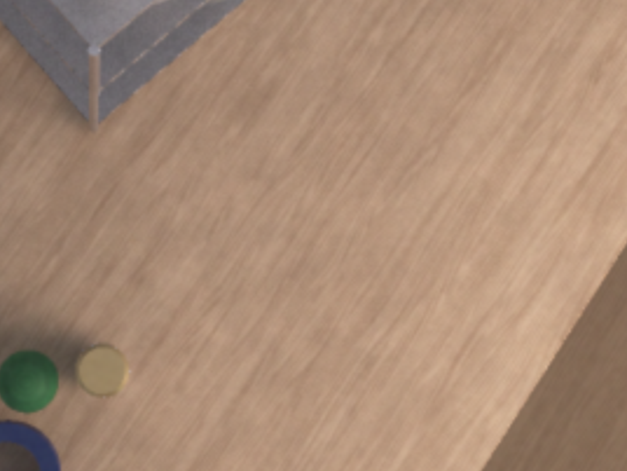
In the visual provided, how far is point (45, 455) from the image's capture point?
122.3 cm

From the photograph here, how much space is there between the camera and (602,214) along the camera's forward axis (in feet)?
4.622

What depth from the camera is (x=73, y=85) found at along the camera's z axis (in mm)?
1298

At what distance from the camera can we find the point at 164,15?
3.749 ft
